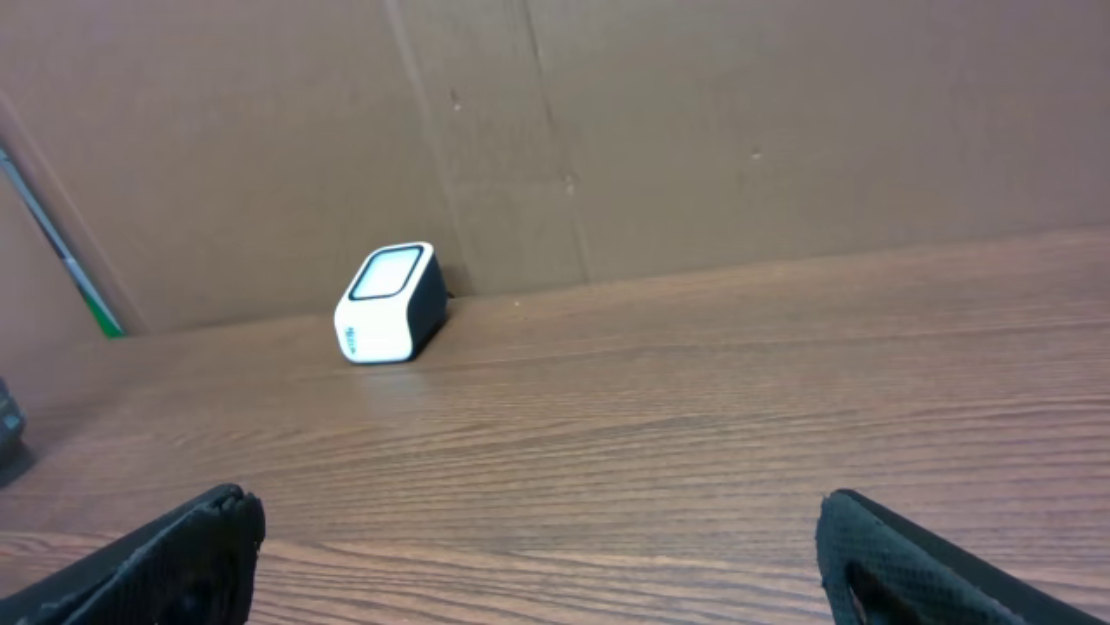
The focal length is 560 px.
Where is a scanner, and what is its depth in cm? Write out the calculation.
Location: (385, 302)
Edge pixels: (336, 314), (447, 295)
Size in pixels = sqrt((447 - 336)^2 + (314 - 295)^2) = 113 px
Physical size: about 12.1 cm
Distance = focal length * physical size / size in pixels = 560 * 12.1 / 113 = 60.0 cm
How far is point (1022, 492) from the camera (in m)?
0.284
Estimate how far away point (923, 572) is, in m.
0.069
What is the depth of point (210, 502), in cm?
8.4
